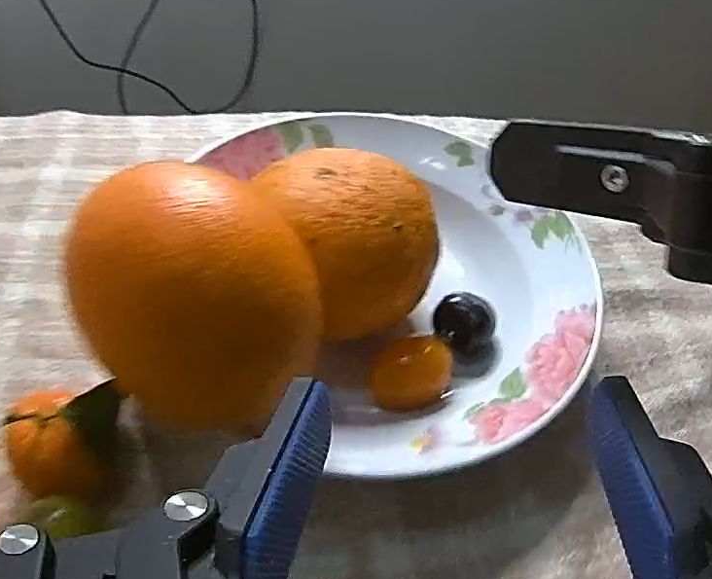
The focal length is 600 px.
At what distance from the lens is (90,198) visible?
14.6cm

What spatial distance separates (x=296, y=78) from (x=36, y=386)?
494 millimetres

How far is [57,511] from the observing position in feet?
0.49

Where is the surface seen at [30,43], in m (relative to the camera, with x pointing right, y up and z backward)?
(-0.345, 0.236, -0.513)

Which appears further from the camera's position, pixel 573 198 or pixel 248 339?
pixel 248 339

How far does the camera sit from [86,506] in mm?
161

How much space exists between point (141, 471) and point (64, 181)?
0.535 feet

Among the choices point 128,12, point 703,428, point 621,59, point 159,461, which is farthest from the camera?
point 621,59

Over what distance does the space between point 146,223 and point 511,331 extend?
147mm

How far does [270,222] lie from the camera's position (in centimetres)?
15.0

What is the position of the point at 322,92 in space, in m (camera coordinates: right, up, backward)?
(-0.041, 0.215, -0.637)

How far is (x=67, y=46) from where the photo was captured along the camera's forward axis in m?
0.52

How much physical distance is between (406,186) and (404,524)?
0.374 ft

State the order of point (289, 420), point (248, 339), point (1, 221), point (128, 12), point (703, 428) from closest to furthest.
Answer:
point (289, 420), point (248, 339), point (703, 428), point (1, 221), point (128, 12)

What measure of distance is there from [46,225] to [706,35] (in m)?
0.75

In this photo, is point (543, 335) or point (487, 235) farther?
point (487, 235)

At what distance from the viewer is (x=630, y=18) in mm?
595

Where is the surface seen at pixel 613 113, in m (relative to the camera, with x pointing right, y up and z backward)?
(0.330, 0.228, -0.702)

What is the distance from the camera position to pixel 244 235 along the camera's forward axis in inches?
5.49

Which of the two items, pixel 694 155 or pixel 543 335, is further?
pixel 543 335

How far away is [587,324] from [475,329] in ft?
0.14

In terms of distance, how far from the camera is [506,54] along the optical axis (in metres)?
0.62

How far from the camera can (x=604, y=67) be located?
64.4 centimetres
